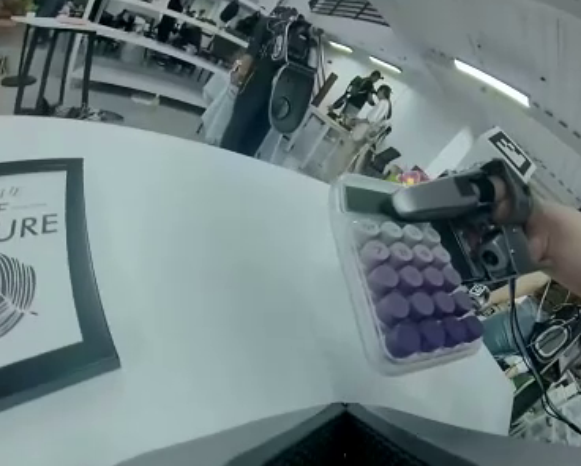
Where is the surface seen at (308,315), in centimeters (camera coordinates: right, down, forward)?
(1.7, 8.4, 23.4)

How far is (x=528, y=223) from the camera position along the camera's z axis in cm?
16.7

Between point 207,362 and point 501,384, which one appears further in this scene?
point 501,384

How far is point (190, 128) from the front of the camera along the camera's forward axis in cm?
264.1

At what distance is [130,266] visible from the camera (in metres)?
0.179

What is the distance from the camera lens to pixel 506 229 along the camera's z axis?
0.167m

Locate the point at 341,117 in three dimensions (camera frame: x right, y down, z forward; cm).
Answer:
(69.8, -173.2, 344.9)

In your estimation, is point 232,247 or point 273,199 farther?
point 273,199

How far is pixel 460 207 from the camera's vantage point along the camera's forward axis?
167mm

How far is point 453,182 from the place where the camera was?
0.172m

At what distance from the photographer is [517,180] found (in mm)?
160

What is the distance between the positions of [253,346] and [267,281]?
0.247ft

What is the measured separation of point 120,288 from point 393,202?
0.691 feet

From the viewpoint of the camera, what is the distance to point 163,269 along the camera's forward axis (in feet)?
0.633

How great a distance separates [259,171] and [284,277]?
236 mm

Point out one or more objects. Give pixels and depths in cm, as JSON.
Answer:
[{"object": "calculator", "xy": [412, 299], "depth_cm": 11.3}]

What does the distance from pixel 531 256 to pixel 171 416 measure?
1.055 ft

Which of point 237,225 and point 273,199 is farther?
point 273,199
